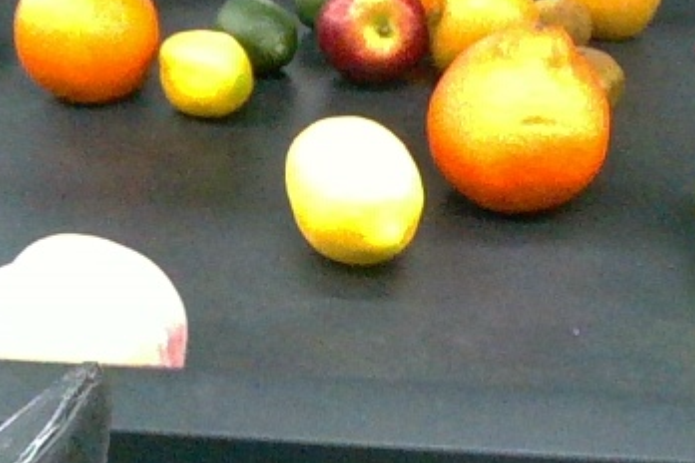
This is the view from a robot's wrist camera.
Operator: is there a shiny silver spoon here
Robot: no
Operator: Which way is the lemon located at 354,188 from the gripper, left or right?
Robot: left
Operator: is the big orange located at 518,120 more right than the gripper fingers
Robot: yes
